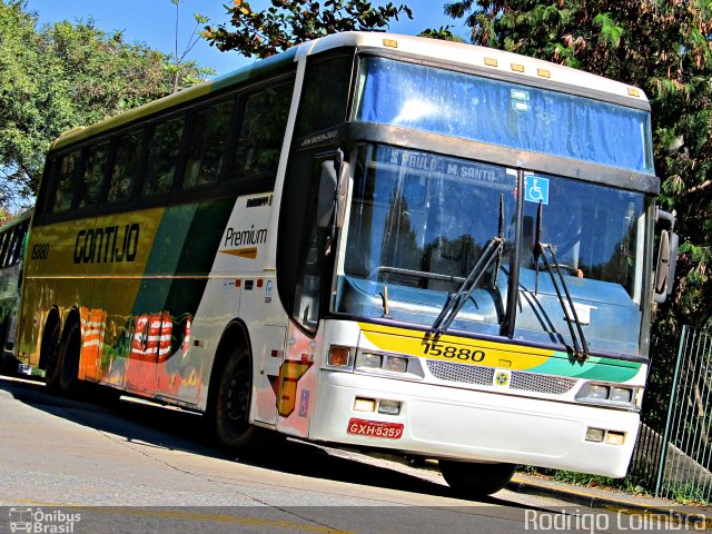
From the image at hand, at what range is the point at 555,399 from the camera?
10.7m

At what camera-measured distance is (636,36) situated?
19.7 m

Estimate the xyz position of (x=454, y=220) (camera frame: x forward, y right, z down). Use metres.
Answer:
(10.55, 0.81, -0.38)

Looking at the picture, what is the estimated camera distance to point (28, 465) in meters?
9.55

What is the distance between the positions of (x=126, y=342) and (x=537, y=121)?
694 centimetres

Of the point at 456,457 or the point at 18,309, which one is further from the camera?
the point at 18,309

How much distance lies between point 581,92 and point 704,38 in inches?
309

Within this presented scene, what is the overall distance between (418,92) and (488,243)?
1431 millimetres

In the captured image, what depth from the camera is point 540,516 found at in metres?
10.8

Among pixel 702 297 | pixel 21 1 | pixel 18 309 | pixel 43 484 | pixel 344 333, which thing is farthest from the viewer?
pixel 21 1

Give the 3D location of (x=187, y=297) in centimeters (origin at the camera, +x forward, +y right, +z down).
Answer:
(1398, -185, 34)

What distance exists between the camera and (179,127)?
1513 centimetres

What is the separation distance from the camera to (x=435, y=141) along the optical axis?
34.9ft

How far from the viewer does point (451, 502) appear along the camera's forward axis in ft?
36.0

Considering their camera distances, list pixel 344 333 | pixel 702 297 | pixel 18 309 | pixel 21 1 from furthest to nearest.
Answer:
pixel 21 1 > pixel 18 309 > pixel 702 297 > pixel 344 333

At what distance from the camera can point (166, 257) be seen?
581 inches

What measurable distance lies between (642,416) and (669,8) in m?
6.63

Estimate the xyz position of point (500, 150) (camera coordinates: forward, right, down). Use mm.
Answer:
(10828, 1224, -988)

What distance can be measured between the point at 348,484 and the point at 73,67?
42.4 m

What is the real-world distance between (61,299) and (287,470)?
8.35 meters

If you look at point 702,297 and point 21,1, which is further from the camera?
point 21,1

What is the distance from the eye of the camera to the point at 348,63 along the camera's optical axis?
10922mm

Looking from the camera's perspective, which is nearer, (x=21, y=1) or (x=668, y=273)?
(x=668, y=273)
